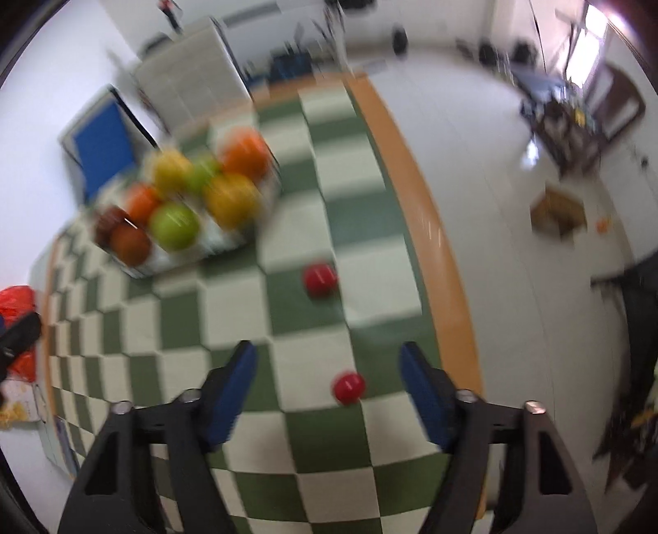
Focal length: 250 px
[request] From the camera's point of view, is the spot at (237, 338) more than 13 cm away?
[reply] Yep.
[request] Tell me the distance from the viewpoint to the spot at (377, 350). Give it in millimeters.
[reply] It's about 240 mm away.
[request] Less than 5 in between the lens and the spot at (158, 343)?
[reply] Nope.
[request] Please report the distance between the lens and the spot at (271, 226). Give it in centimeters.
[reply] Maybe 29.3 cm.
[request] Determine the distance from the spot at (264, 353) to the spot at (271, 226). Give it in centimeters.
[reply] Approximately 14.6 cm.
